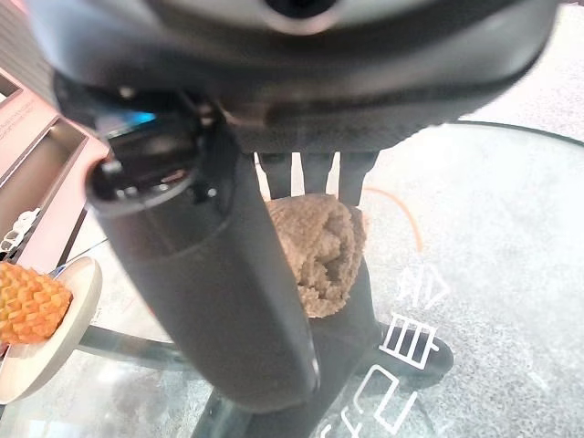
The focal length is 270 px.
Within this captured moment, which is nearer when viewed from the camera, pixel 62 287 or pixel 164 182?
pixel 164 182

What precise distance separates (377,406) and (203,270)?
147mm

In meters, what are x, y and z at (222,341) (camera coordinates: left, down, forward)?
(0.016, 0.026, 0.064)

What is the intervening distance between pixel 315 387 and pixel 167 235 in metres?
0.07

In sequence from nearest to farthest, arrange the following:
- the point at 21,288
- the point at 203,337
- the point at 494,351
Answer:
the point at 203,337, the point at 21,288, the point at 494,351

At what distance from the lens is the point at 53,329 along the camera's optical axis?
1.170 ft

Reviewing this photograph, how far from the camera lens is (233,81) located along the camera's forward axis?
46 mm

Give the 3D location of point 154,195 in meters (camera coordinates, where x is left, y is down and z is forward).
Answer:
(0.023, -0.006, 0.048)

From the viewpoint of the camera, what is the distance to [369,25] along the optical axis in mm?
40

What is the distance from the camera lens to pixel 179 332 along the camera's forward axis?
62mm

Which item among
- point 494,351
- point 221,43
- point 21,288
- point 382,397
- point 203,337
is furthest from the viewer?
point 494,351

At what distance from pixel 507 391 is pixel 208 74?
0.65 metres

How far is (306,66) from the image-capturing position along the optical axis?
44 mm

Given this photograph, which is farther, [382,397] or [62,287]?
[62,287]

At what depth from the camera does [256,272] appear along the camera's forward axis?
0.06 metres

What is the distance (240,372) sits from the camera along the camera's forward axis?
0.07 meters

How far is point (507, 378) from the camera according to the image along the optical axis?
1.575ft

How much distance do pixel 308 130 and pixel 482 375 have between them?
2.074ft

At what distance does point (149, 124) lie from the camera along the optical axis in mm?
49

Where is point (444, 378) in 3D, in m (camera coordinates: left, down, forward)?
(-0.300, 0.288, 0.529)

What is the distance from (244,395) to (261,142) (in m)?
0.07

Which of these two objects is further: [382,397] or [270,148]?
[382,397]

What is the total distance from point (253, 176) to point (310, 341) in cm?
5.3
